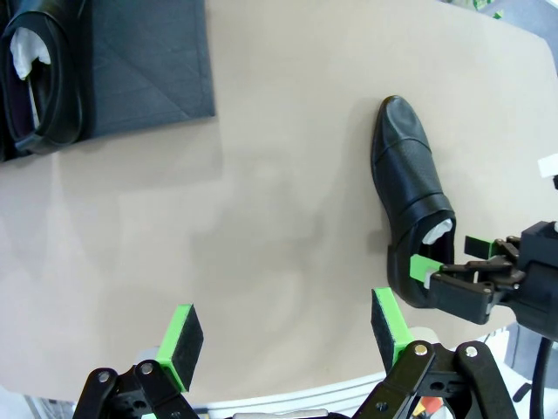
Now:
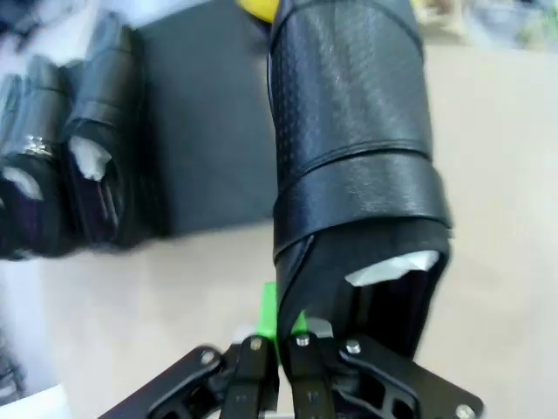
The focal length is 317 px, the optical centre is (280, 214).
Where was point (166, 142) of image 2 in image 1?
[100, 46]
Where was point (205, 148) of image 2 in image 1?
[138, 51]
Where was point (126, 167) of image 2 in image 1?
[66, 60]
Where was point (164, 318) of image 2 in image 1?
[84, 233]
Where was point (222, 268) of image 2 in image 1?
[144, 176]
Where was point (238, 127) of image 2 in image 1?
[173, 31]
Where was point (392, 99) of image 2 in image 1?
moved
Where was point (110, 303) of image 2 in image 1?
[28, 225]
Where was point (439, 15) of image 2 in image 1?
out of view
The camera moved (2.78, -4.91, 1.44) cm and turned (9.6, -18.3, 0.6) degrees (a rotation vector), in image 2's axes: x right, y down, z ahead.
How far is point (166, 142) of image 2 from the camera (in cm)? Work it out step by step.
In image 1: (100, 46)
Lens distortion: too large to triangulate
Depth ≈ 32.4 cm
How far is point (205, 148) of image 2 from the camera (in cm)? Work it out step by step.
In image 1: (138, 51)
Lens distortion: too large to triangulate
Depth ≈ 32.0 cm
